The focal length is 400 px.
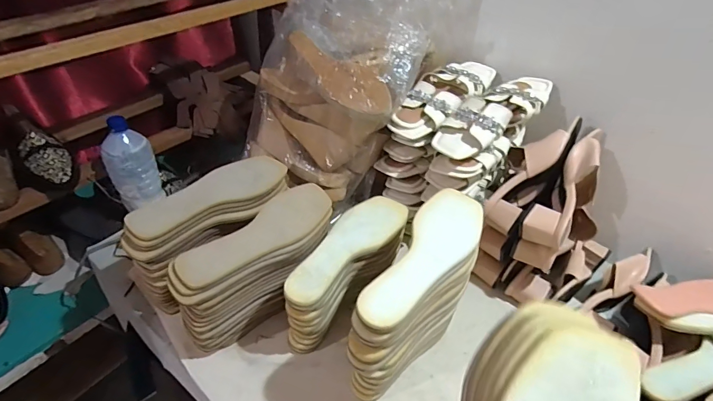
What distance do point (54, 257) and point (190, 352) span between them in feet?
1.451

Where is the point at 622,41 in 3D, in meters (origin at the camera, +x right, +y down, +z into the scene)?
(0.451, -0.269, 0.670)

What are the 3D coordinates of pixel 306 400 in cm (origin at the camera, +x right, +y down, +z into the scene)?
(-7.1, 28.2, 55.6)

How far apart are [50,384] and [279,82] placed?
3.121ft

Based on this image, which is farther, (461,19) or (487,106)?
(461,19)

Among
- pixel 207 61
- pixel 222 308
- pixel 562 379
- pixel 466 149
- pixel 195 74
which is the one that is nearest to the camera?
pixel 562 379

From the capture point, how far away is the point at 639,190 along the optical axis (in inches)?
27.96

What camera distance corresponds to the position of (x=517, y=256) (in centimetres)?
65.5

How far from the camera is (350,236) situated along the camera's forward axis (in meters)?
0.587

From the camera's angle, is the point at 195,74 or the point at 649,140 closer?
the point at 649,140

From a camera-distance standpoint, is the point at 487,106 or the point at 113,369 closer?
the point at 487,106

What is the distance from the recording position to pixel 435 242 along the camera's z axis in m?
0.478

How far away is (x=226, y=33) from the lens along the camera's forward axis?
108.5 cm

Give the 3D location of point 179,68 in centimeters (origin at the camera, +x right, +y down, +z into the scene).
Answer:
(-43.0, -32.2, 96.3)

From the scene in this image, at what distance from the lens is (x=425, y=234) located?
1.601 ft

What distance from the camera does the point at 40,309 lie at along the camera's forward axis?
759 millimetres

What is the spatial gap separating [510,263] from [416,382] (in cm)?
25.6

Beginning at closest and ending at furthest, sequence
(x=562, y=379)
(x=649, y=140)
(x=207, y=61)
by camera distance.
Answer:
(x=562, y=379)
(x=649, y=140)
(x=207, y=61)

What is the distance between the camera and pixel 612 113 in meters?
0.708

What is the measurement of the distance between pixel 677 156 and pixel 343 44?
1.939 feet

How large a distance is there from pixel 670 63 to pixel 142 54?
107.5cm

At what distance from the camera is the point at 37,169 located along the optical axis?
69.6 centimetres

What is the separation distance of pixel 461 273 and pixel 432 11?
0.451 meters
